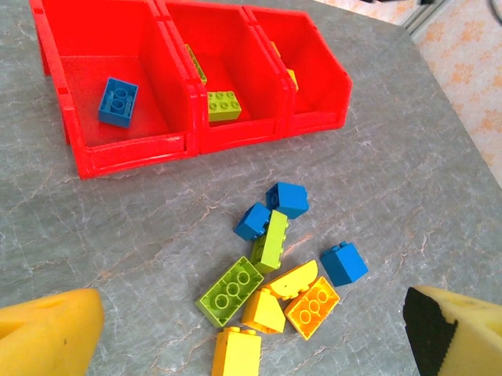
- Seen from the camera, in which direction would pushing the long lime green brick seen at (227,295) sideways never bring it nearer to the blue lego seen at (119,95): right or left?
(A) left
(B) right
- B
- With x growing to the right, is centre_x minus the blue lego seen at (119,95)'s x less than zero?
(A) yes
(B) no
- B
